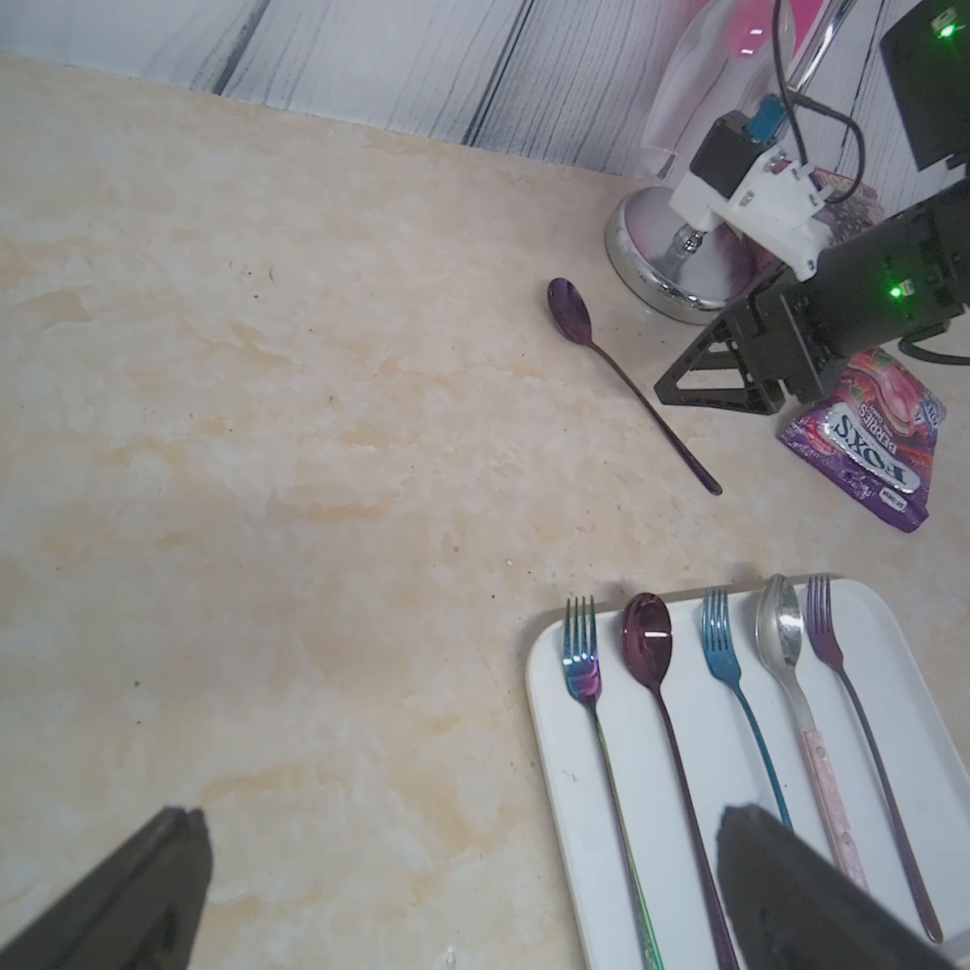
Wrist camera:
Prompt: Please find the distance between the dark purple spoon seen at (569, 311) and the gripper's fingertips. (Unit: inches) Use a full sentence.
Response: Right now, the dark purple spoon seen at (569, 311) is 15.5 inches from the gripper tips.

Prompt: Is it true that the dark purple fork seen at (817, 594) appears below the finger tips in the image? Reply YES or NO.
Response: NO.

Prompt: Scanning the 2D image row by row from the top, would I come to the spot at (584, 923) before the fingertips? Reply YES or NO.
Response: NO.

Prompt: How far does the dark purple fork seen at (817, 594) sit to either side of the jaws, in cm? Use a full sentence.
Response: Lining my fingers up with the dark purple fork seen at (817, 594) takes a sideways move of 26.7 centimeters to the right.

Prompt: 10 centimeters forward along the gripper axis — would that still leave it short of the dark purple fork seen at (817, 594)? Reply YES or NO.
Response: YES

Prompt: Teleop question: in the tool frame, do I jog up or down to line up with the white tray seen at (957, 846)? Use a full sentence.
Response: In the end effector's frame, the vertical direction toward the white tray seen at (957, 846) is down.

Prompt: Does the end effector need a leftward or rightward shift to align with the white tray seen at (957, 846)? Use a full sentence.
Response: With the gripper as reference, the white tray seen at (957, 846) sits to the right.

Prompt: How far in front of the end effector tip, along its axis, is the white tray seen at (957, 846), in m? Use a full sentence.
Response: The forward offset of the white tray seen at (957, 846) from the gripper's fingertips along the gripper's pointing direction is 0.151 meters.

